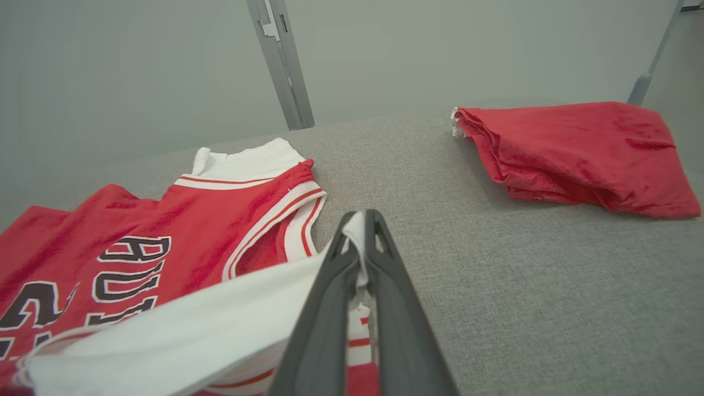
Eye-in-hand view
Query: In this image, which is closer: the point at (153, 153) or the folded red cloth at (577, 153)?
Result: The folded red cloth at (577, 153) is nearer the lens.
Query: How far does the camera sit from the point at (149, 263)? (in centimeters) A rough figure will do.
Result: 23 cm, roughly.
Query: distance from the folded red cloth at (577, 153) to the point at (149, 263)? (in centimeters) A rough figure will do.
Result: My estimate is 36 cm.
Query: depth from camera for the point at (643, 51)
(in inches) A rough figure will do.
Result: It's roughly 27 in from the lens.
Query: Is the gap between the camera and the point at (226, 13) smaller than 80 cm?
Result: Yes
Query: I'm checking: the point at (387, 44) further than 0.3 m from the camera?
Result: Yes
